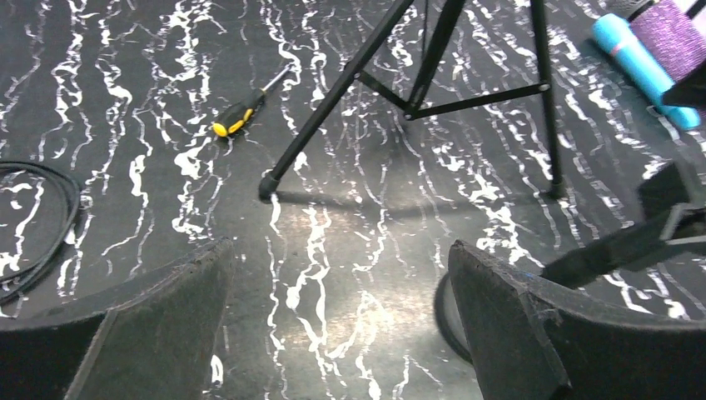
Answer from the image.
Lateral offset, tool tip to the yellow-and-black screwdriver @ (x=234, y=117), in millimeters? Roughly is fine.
127 millimetres to the left.

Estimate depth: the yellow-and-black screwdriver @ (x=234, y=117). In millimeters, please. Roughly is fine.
Roughly 416 millimetres.

